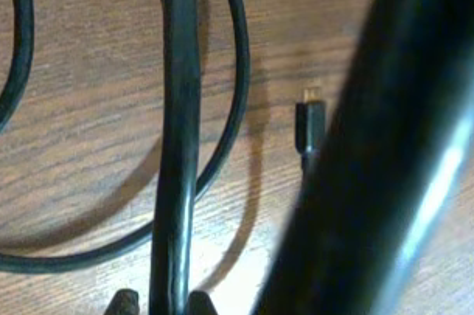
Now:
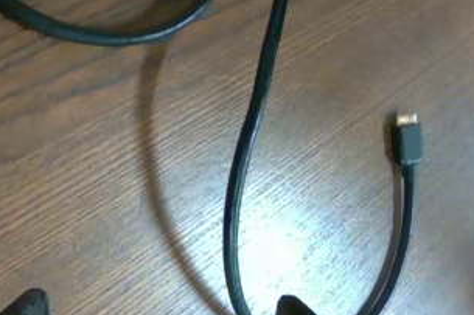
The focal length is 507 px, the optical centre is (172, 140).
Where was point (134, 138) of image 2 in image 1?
[245, 188]
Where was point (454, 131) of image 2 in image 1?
out of view
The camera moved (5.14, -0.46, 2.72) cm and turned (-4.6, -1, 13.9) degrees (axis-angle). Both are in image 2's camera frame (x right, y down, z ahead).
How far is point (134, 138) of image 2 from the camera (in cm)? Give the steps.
Match in image 1: (245, 188)
Lens distortion: small
Corrected for the turn = (245, 188) rotated by (4.6, 1, -13.9) degrees = (258, 128)
Disparity in x = 258 - 134 = 124 px
Pixels from centre = 258 - 172 = 86 px
Depth = (focal length × move right - pixels from centre × move ahead) / disparity = (507 × 5.14 - 86 × 2.72) / 124 = (2605.98 - 233.92) / 124 = 2372.06 / 124 = 19.1 cm
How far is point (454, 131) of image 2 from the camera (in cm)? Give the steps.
Match in image 1: out of view, so can't triangulate
Estimated depth ≈ 30.1 cm
